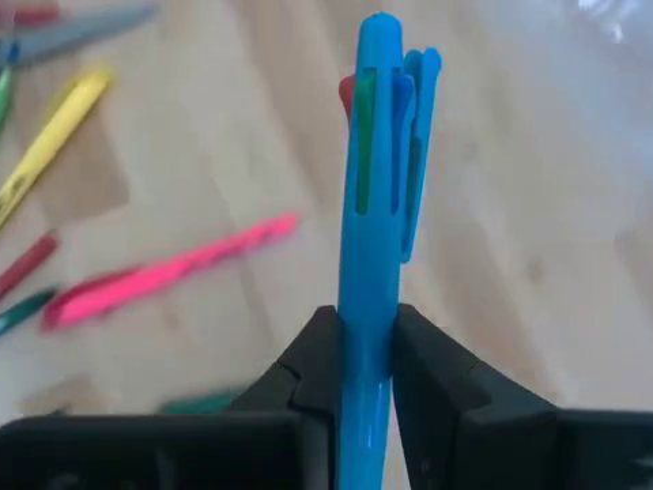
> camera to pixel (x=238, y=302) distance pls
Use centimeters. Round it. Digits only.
23
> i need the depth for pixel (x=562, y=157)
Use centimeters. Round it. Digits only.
26
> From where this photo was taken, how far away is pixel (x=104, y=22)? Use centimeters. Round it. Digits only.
24
